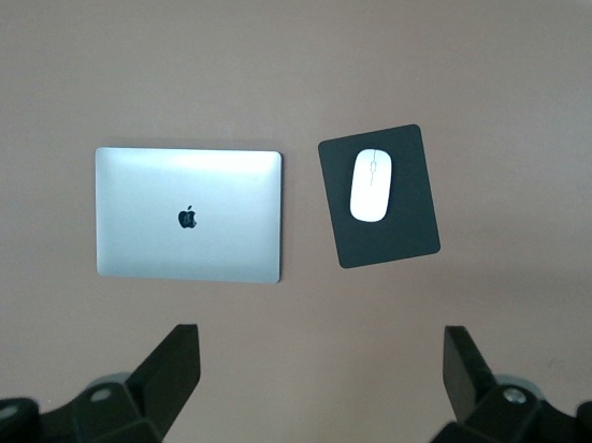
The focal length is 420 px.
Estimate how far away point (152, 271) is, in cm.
67.7
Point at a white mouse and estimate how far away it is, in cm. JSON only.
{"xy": [371, 182], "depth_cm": 63.7}
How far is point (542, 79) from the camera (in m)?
0.645
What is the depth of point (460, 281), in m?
0.667
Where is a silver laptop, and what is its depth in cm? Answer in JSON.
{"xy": [195, 215], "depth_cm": 66.6}
